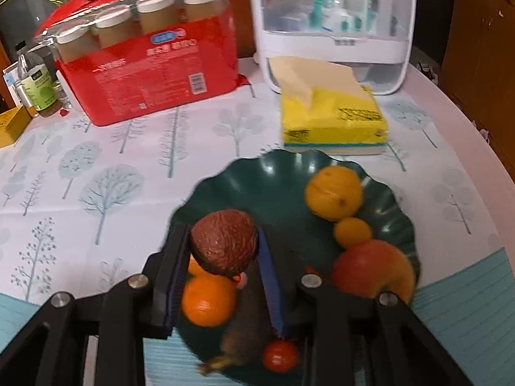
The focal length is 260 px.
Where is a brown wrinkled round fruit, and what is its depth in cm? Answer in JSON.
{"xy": [225, 247], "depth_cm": 10.6}
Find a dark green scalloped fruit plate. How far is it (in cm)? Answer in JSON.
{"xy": [265, 172], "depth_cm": 28.9}
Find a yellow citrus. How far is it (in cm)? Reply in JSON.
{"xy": [334, 191], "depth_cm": 22.1}
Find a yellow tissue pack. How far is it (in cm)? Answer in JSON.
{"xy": [332, 116], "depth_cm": 28.1}
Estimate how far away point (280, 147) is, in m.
0.337
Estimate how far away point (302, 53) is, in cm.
33.3
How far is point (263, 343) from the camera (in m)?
0.161
